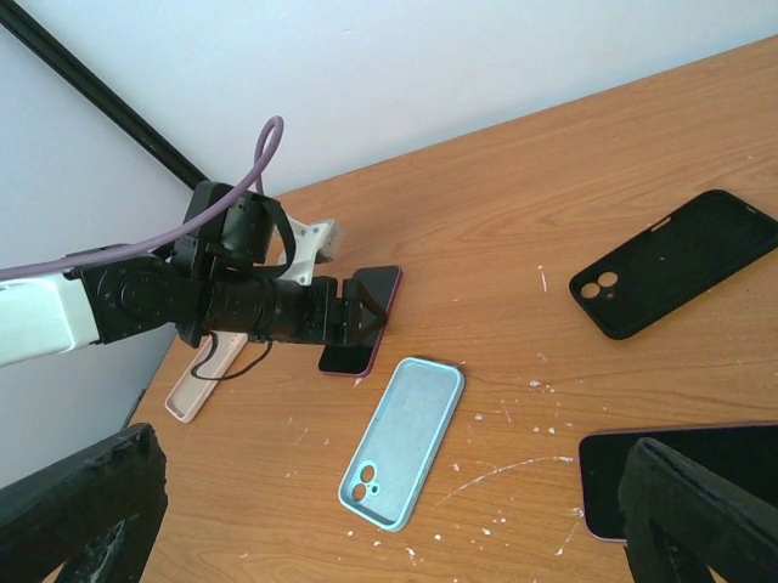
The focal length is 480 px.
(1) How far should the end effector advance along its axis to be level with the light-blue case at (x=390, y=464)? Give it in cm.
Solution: About 23.7 centimetres
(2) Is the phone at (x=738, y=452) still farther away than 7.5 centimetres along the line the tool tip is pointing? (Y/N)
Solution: Y
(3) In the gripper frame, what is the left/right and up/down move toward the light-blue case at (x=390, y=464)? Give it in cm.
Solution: Left by 0.3 centimetres / down by 26.6 centimetres
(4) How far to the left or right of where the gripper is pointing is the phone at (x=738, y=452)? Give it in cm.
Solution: Right by 21.7 centimetres
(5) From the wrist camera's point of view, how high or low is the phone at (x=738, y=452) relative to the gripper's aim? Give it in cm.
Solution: Down by 15.5 centimetres
